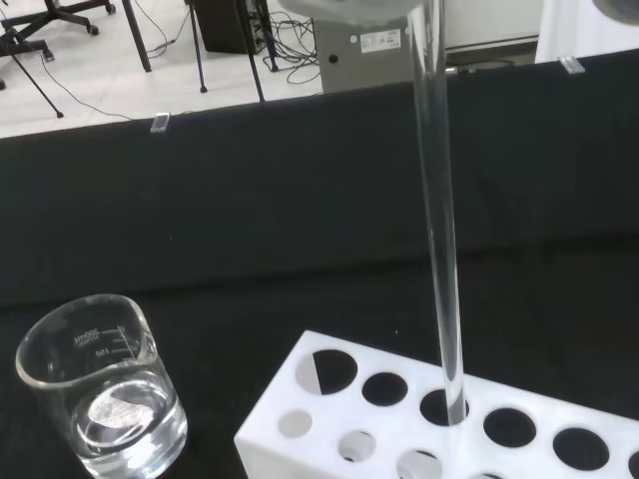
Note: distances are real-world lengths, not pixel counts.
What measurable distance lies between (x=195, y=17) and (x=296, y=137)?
246.2 cm

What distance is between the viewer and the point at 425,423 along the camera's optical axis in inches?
10.64

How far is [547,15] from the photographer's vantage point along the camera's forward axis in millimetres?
1553

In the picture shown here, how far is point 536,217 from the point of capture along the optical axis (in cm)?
51.7

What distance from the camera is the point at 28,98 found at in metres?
2.89

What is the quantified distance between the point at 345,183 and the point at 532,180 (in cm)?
17.3

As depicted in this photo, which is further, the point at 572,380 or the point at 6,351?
the point at 6,351

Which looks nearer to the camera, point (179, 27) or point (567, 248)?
point (567, 248)

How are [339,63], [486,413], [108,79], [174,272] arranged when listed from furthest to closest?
[108,79]
[339,63]
[174,272]
[486,413]

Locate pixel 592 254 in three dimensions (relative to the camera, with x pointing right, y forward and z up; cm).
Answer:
(20.7, 47.2, -1.1)

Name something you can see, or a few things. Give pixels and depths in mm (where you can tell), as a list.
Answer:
- small glass beaker (100, 390)
- white test tube rack (420, 429): 269 mm
- clear glass rod (436, 230)

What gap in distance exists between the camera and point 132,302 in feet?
1.13

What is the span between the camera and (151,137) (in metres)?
0.73

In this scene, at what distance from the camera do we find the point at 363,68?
7.202 feet

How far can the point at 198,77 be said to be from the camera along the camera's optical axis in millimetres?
2827

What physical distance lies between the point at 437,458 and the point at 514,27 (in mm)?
2519

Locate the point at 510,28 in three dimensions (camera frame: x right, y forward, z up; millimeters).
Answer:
(757, 2477, 856)

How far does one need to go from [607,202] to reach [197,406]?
372mm
